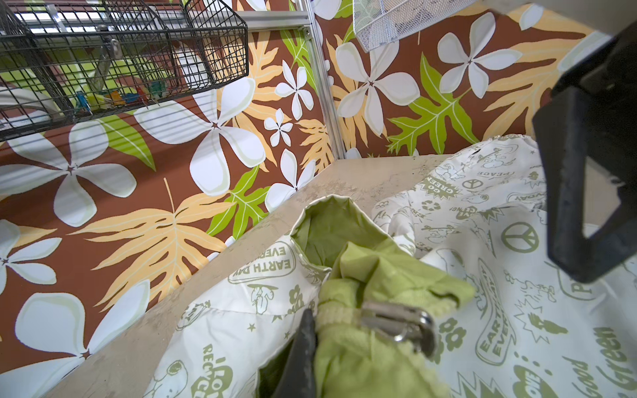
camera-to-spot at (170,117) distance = 41 cm.
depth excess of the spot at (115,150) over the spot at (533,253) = 13 cm.
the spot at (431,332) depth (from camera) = 6 cm.
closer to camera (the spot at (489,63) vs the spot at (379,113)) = The spot at (489,63).
